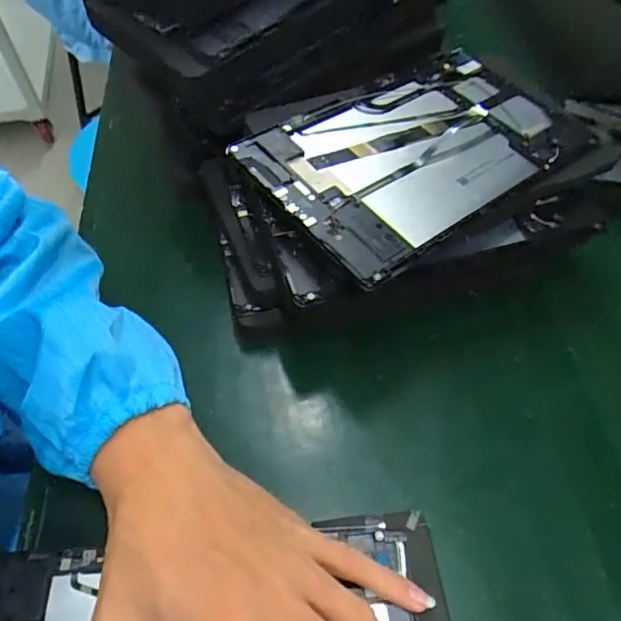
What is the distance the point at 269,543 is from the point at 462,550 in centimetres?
13.9

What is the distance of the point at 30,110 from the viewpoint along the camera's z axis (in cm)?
158.3

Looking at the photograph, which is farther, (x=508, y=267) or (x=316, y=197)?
(x=508, y=267)

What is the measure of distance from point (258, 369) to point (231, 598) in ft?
0.562

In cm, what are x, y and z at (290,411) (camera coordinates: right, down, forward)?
(-1.4, 7.2, 37.1)

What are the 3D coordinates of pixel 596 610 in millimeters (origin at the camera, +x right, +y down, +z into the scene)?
(169, 177, 307)

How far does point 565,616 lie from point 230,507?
0.693 ft

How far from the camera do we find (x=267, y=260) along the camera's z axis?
0.379 m

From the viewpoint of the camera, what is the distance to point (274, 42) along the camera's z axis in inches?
15.53

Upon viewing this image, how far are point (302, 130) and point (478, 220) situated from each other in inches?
5.67

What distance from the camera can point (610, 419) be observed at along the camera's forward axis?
367 mm

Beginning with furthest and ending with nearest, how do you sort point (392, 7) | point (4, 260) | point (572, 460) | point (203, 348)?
point (392, 7), point (203, 348), point (572, 460), point (4, 260)

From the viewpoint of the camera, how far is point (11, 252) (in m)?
0.317

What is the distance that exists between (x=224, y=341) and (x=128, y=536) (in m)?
0.169

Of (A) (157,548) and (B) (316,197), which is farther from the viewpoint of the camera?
(B) (316,197)

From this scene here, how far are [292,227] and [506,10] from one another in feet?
1.374

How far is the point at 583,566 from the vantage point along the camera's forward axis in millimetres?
321

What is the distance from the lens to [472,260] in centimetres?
36.9

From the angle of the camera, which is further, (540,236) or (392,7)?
(392,7)

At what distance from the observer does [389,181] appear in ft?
1.175

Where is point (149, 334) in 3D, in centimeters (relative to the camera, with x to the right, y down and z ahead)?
(-9.8, 1.4, 31.7)

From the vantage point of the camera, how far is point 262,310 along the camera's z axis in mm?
389

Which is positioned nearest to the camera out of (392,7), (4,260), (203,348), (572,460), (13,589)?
(13,589)
